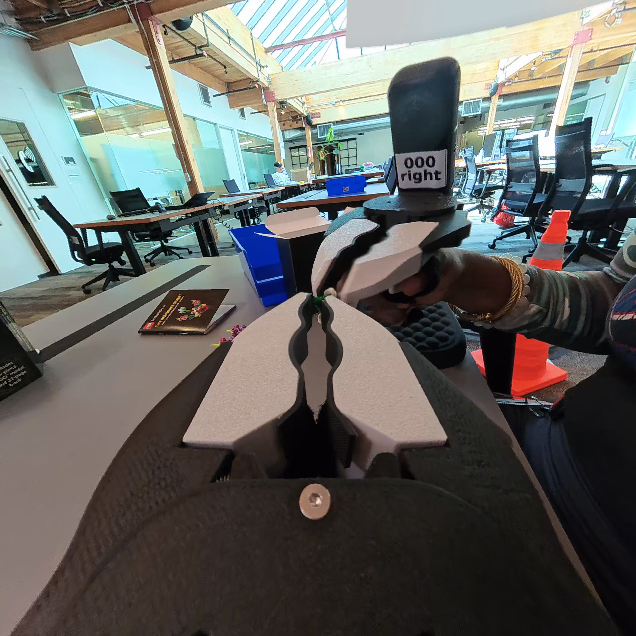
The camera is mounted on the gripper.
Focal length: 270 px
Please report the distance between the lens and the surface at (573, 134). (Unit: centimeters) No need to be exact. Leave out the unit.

174

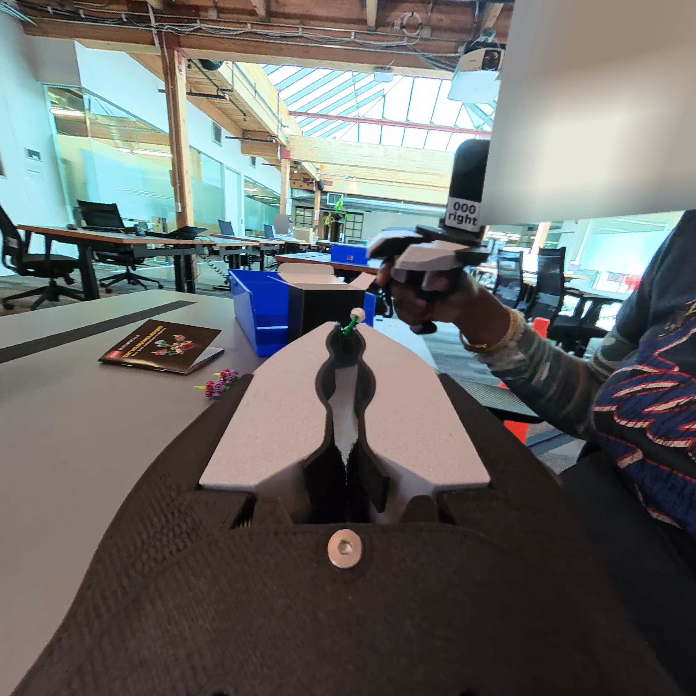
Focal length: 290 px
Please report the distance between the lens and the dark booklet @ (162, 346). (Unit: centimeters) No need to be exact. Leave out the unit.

41

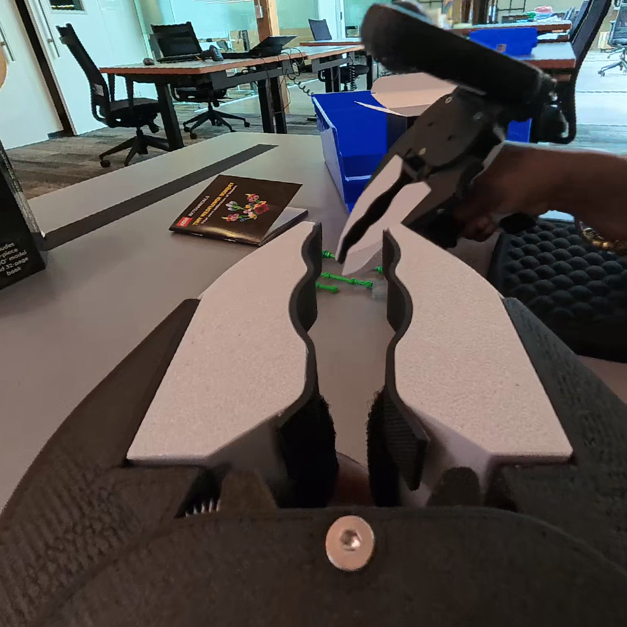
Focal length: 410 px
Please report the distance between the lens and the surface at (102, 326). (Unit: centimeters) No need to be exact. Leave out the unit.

33

